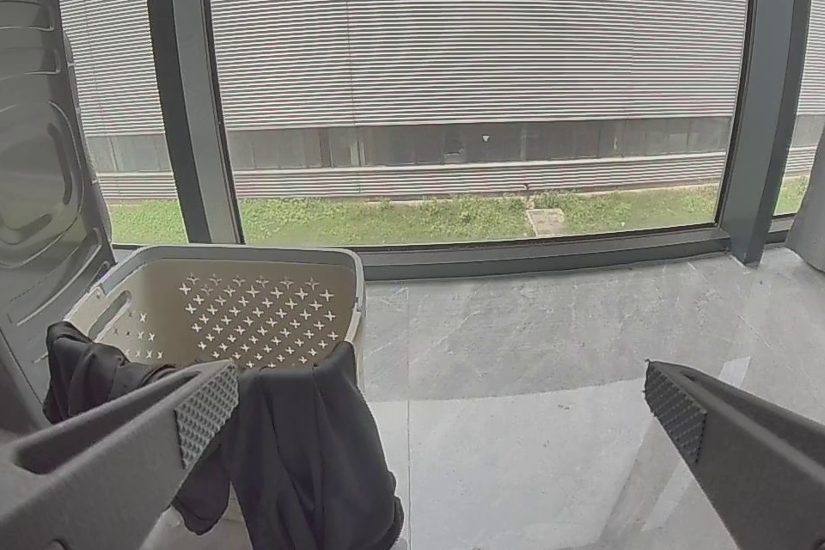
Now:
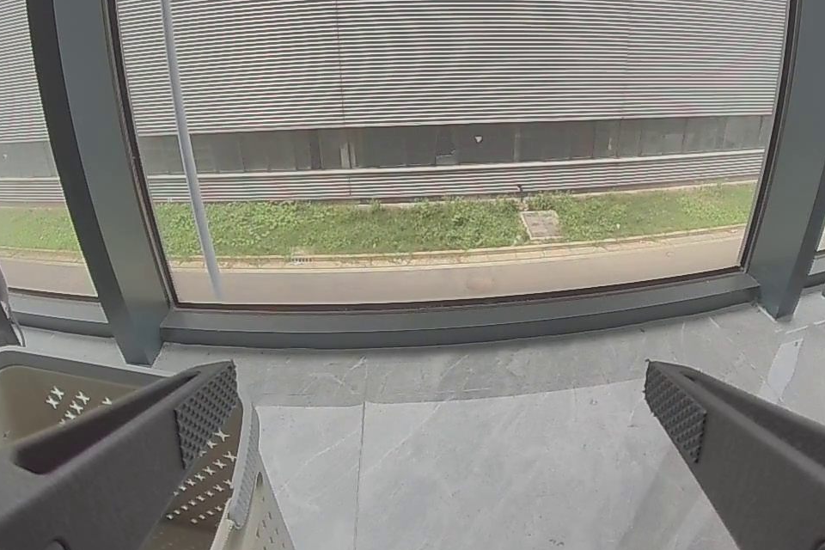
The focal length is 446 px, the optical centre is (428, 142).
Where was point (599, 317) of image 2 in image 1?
[594, 256]
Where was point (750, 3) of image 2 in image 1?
[714, 3]
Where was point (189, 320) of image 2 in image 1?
hidden
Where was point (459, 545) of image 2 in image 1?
[489, 409]
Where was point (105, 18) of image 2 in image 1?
[202, 9]
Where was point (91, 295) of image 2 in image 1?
hidden
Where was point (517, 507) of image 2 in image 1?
[532, 384]
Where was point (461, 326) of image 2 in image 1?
[483, 261]
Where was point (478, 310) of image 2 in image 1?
[496, 250]
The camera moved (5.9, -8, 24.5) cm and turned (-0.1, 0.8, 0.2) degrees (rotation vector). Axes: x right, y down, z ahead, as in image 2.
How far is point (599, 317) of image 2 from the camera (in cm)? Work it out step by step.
Match in image 1: (594, 256)
Lens distortion: too large to triangulate
Estimated depth: about 91.6 cm
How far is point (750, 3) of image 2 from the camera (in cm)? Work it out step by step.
Match in image 1: (714, 3)
Lens distortion: too large to triangulate
Estimated depth: about 80.2 cm
